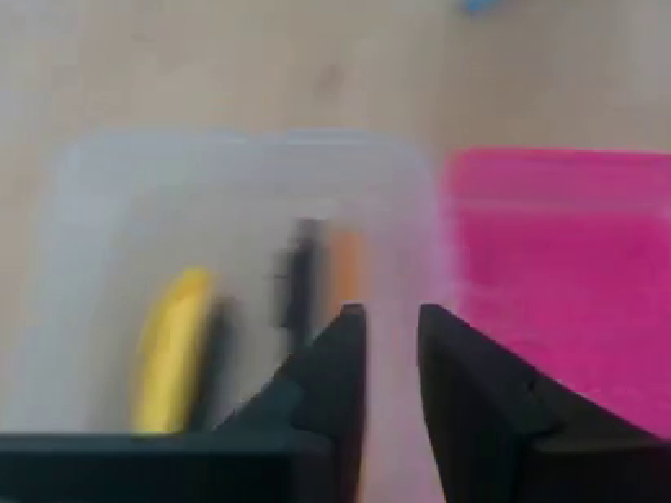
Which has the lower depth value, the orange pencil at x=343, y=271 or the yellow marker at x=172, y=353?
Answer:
the yellow marker
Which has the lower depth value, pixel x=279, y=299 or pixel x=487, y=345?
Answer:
pixel x=487, y=345
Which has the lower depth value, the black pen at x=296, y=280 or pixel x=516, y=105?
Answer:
the black pen at x=296, y=280
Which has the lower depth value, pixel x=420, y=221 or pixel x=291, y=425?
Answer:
pixel x=291, y=425
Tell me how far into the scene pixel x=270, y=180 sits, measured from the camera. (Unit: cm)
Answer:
approximately 20.6 cm
